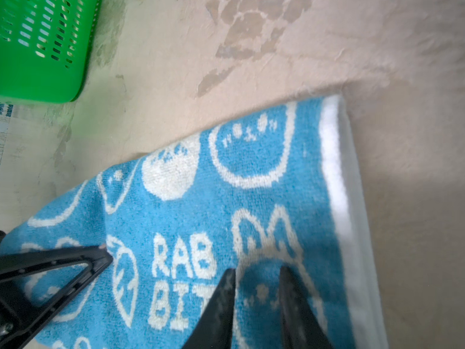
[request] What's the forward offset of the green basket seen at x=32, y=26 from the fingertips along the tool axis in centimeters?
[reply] That'd be 17.8 centimetres.
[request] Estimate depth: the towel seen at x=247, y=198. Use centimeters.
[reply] Approximately 9.9 centimetres.
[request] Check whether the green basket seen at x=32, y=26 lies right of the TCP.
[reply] no
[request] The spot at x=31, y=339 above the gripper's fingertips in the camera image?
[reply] No.
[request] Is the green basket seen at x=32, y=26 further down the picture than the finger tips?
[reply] No.
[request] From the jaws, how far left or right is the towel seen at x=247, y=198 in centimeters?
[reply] Close to 0.4 centimetres left.
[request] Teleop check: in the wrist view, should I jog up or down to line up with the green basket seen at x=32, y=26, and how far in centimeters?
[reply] Roughly 11.4 centimetres up.
